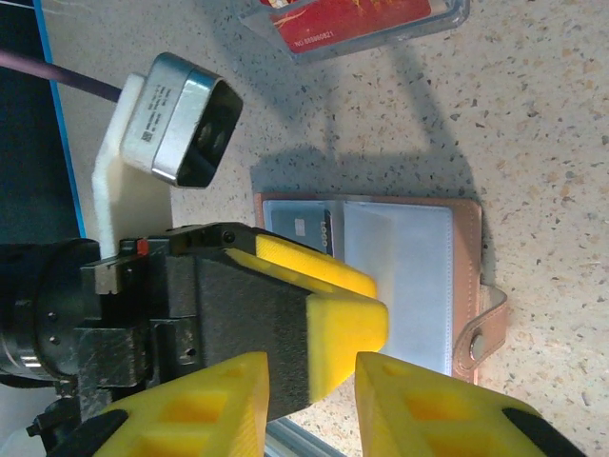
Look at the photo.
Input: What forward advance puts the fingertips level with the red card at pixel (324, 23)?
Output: 14.7 centimeters
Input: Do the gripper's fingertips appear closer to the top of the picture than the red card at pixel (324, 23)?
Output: No
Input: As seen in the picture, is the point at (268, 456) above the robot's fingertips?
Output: No
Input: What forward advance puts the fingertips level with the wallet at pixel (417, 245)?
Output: 9.5 centimeters
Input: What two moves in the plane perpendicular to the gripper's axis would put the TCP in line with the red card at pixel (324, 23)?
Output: Right by 0.8 centimeters, then up by 8.4 centimeters
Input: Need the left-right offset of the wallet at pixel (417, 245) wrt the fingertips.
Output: Right by 5.3 centimeters
